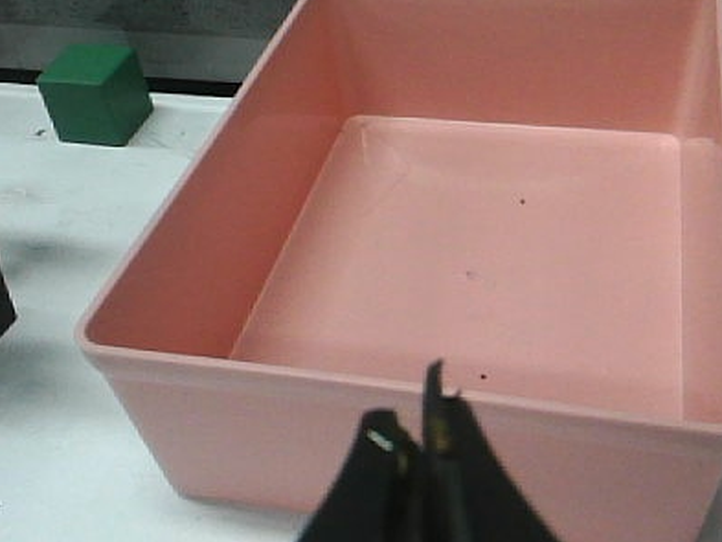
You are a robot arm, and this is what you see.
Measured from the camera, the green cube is 58.7 cm away.
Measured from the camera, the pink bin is 55.8 cm away.
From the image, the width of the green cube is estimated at 6.8 cm.
